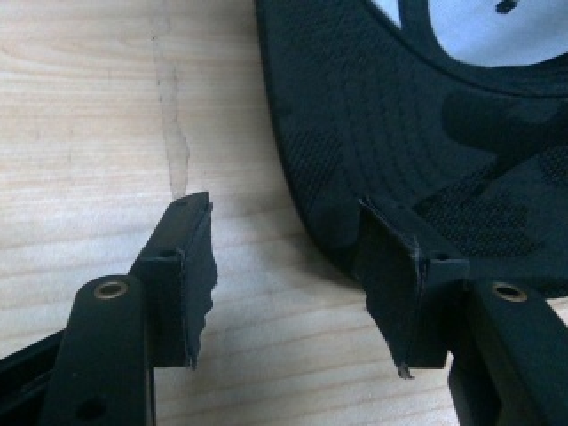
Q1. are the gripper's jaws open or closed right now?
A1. the jaws are open.

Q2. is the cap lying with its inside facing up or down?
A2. its inside is facing up.

Q3. Is pixel (190, 157) less than 70 millimetres away from where the picture was taken?
A3. No

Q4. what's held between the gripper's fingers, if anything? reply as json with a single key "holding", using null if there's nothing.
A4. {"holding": null}

